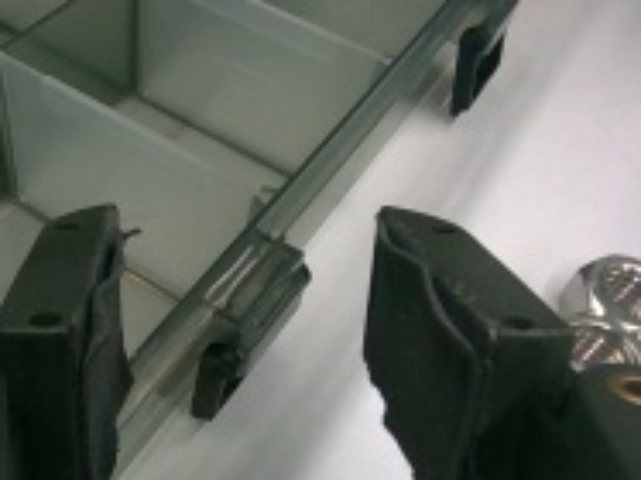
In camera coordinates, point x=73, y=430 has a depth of 62 millimetres.
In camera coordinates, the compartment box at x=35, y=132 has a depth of 147 millimetres.
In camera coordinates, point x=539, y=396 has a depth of 65 millimetres.
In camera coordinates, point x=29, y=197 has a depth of 163 millimetres.
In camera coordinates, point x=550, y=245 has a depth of 199 millimetres.
